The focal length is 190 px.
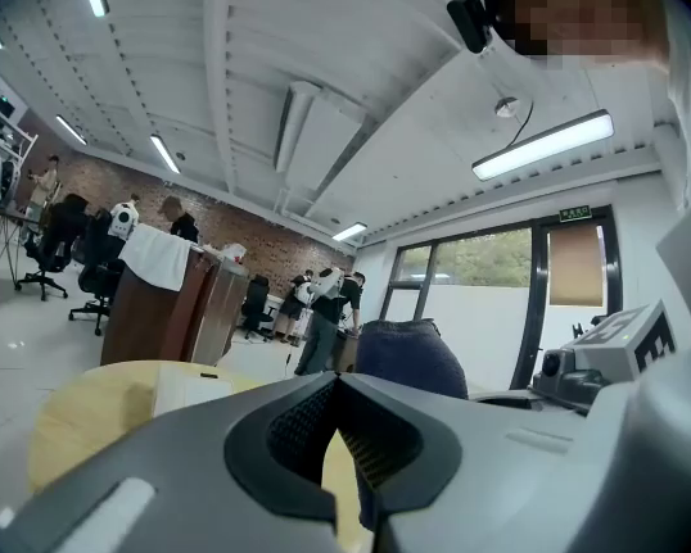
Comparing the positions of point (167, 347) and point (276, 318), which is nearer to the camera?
point (167, 347)

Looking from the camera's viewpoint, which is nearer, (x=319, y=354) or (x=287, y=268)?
(x=319, y=354)

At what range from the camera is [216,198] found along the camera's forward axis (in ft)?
12.23

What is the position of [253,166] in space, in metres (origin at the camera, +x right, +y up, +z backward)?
(-1.624, 2.007, -2.999)

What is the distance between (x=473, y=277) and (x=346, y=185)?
94.81 inches

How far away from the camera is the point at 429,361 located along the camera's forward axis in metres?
0.11

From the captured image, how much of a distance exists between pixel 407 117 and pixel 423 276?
7.974 ft

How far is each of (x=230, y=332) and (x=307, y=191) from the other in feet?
8.87

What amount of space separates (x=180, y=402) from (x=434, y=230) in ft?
11.35

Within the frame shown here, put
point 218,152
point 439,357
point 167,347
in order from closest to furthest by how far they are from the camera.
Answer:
point 439,357, point 167,347, point 218,152

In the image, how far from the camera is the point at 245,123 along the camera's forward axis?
205.6 cm

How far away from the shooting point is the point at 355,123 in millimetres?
1520

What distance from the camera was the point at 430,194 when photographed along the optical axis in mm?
2609

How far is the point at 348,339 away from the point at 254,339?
1.83m

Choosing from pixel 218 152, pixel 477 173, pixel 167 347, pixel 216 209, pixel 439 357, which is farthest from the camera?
pixel 216 209

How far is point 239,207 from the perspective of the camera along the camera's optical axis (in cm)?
396.2

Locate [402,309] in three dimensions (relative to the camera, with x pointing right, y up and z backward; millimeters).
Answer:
(1040, -602, -3423)

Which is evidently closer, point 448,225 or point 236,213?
point 448,225

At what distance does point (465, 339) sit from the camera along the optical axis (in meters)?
2.29

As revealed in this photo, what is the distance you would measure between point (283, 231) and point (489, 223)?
406.1 centimetres

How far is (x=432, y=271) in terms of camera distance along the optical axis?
313.6 cm

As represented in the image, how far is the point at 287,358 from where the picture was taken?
2.65 meters

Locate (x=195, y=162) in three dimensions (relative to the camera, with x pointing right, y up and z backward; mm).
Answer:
(-3063, 2418, -3034)
